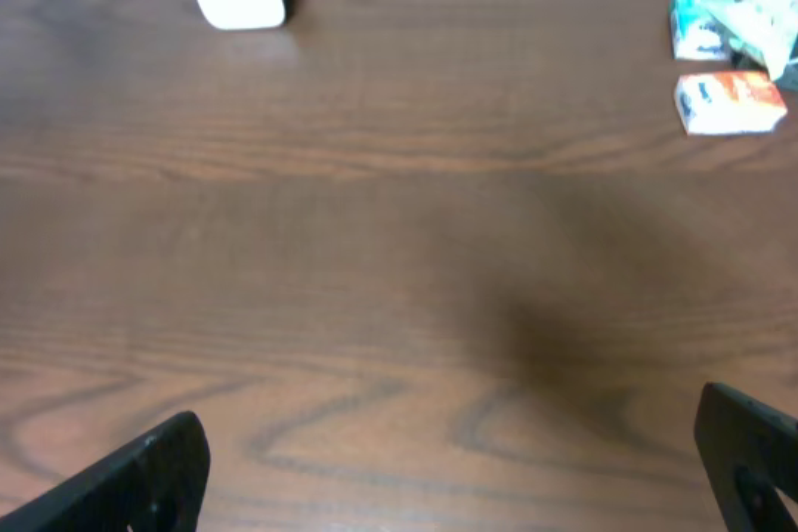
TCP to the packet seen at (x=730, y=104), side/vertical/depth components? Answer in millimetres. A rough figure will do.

239 mm to the right; 29 mm up; 338 mm forward

